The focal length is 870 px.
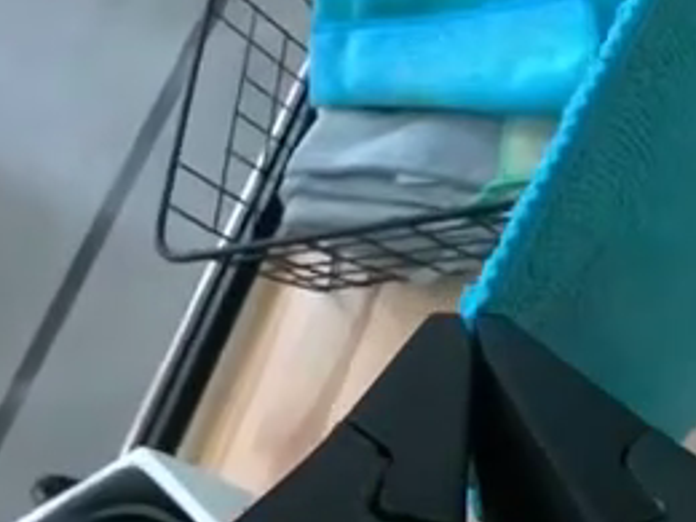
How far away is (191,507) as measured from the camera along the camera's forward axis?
361 millimetres

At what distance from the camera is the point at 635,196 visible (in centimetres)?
13.4

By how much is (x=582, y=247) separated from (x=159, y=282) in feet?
6.688

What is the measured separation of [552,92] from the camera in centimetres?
42.6

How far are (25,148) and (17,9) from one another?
26.79 inches

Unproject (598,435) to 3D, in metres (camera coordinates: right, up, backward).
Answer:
(0.021, -0.014, -0.072)

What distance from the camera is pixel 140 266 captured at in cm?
216.5

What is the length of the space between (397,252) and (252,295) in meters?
0.126

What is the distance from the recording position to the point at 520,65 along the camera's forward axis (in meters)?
0.440

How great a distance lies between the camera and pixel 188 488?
14.62 inches

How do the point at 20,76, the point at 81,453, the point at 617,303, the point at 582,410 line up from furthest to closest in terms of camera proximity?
the point at 20,76 > the point at 81,453 > the point at 617,303 > the point at 582,410

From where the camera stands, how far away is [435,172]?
1.531 ft

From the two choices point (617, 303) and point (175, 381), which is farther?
point (175, 381)

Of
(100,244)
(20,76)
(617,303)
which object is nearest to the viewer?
(617,303)

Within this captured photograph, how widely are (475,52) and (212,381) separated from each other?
0.267 meters

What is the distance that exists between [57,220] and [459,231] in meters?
2.132

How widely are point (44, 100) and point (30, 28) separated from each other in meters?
0.386

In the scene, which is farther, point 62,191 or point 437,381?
point 62,191

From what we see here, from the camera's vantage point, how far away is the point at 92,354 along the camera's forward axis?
6.958 ft

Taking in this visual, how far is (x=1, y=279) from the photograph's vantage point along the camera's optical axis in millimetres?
2432

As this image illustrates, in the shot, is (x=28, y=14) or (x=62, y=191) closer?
(x=62, y=191)

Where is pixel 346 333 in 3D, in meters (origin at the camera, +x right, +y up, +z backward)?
(0.000, -0.043, -0.525)

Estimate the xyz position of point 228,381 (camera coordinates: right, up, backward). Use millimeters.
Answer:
(-74, -75, -559)
